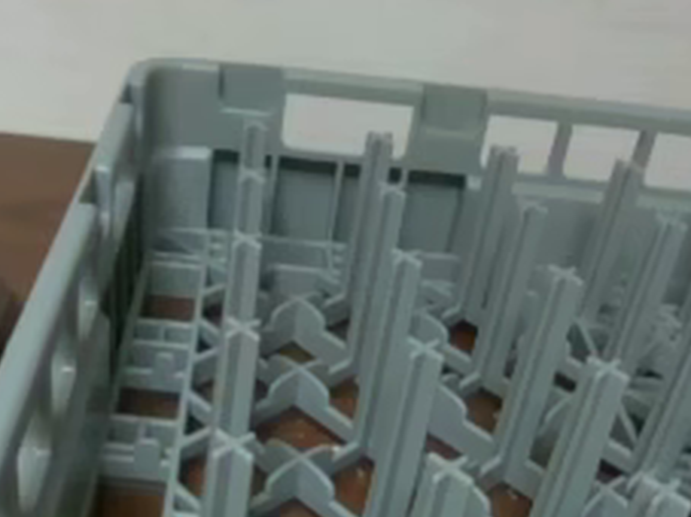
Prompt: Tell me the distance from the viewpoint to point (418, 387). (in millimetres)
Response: 288 millimetres

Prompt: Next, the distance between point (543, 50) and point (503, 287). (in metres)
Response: 0.238 metres

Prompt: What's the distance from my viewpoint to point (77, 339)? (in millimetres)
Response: 296 millimetres

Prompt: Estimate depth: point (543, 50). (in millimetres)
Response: 600 millimetres

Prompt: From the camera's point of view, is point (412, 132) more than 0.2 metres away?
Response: Yes

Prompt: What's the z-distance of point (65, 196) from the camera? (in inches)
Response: 20.2 inches

